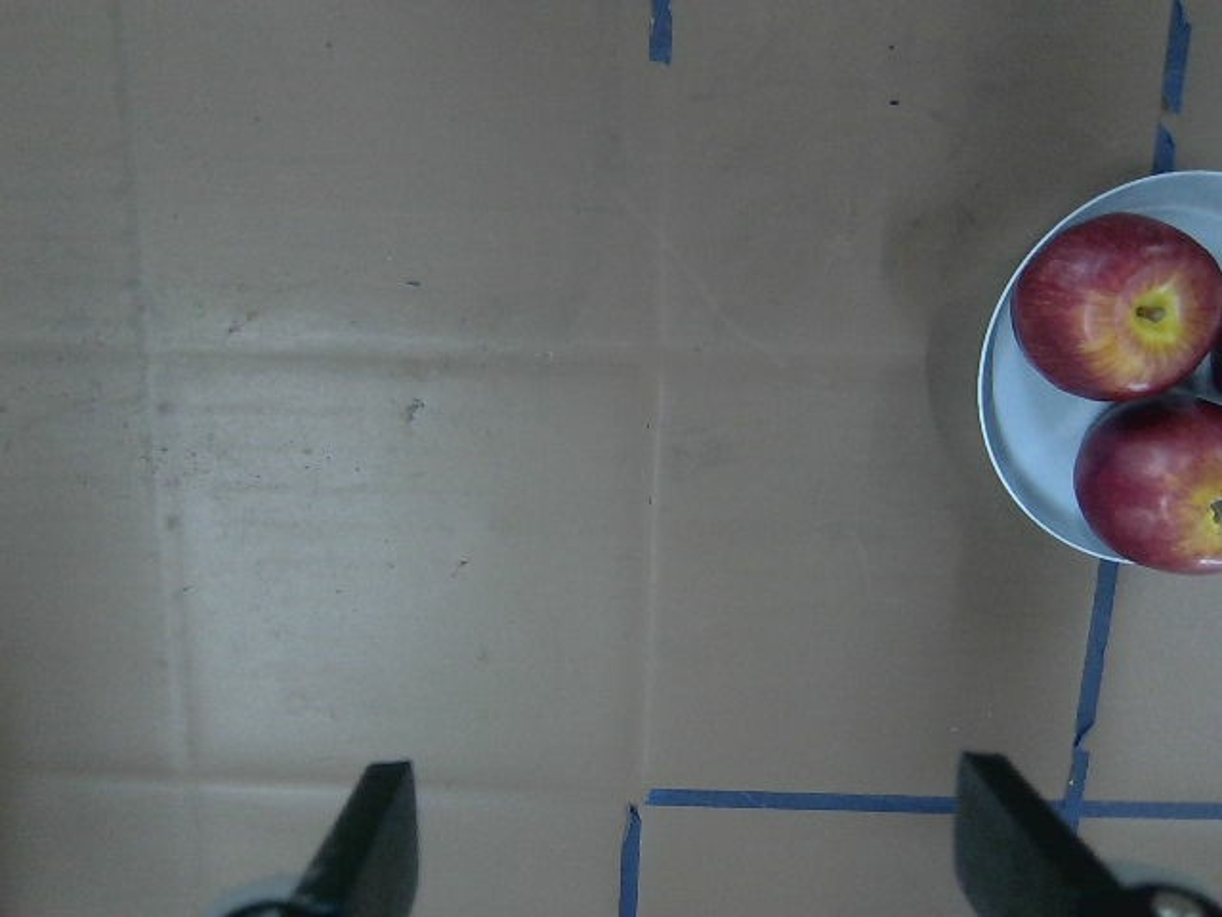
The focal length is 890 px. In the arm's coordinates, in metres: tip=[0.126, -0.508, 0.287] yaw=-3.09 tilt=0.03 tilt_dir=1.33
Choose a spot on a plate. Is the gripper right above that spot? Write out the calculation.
Plate: pixel (1033, 425)
Where the gripper would land: (648, 500)
Offset right in the picture ≈ 0.187 m
Offset up in the picture ≈ 0.034 m
Picture right, in the arm's axes = (cos(yaw), sin(yaw)) = (cos(-3.09), sin(-3.09)) = (-0.999, -0.052)
Picture up, in the arm's axes = (-sin(yaw), cos(yaw)) = (0.052, -0.999)
Move = offset right × picture right + offset up × picture up = 0.187 × (-0.999, -0.052) + 0.034 × (0.052, -0.999) = (-0.185, -0.044) m
New position = tip + move = (0.126, -0.508) + (-0.185, -0.044) = (-0.059, -0.552) m
Distance to move = √((-0.185)² + (-0.044)²) = 0.190 m
Lined up (within 0.02 m)? 0.190 ≥ 0.02, so no
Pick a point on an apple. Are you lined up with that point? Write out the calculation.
Apple: pixel (1117, 300)
Where the gripper would land: (648, 500)
Offset right in the picture ≈ 0.190 m
Offset up in the picture ≈ 0.090 m
Picture right, in the arm's axes = (cos(yaw), sin(yaw)) = (cos(-3.09), sin(-3.09)) = (-0.999, -0.052)
Picture up, in the arm's axes = (-sin(yaw), cos(yaw)) = (0.052, -0.999)
Move = offset right × picture right + offset up × picture up = 0.190 × (-0.999, -0.052) + 0.090 × (0.052, -0.999) = (-0.185, -0.100) m
New position = tip + move = (0.126, -0.508) + (-0.185, -0.100) = (-0.059, -0.608) m
Distance to move = √((-0.185)² + (-0.100)²) = 0.210 m
Lined up (within 0.02 m)? 0.210 ≥ 0.02, so no
